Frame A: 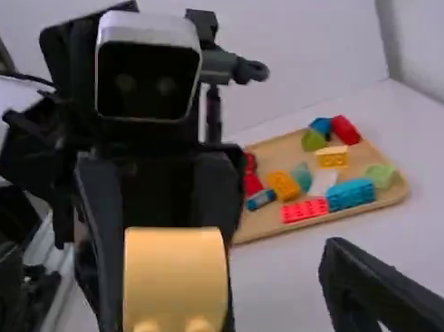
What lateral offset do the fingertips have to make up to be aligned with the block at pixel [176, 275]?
1 millimetre right

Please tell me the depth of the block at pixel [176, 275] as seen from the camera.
approximately 104 millimetres

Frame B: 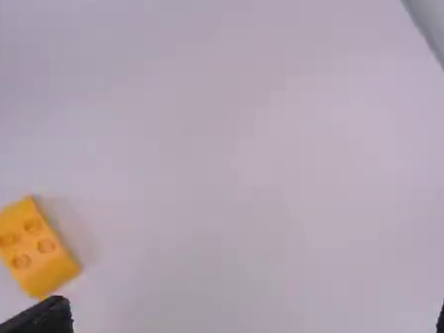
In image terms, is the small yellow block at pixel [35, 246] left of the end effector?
yes

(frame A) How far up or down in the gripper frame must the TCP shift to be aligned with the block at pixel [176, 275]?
11 millimetres down

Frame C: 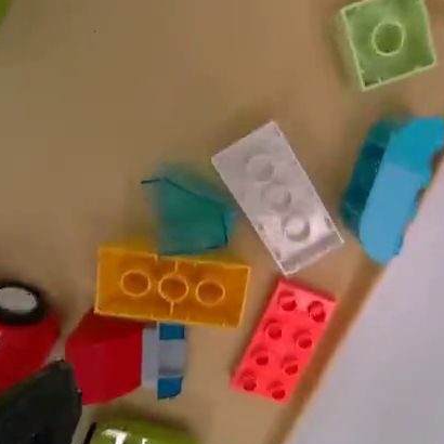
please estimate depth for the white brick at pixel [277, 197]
approximately 185 millimetres

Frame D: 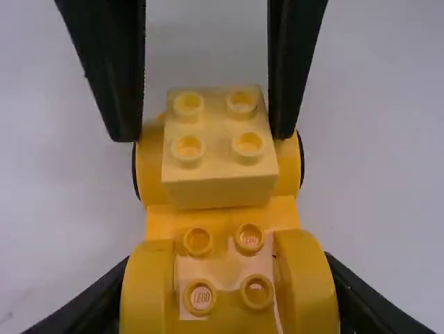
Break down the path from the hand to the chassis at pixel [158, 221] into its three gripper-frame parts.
24 millimetres left, then 17 millimetres up, then 4 millimetres forward

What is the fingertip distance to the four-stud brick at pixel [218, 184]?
approximately 35 millimetres

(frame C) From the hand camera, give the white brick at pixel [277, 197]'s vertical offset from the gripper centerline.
3 millimetres up

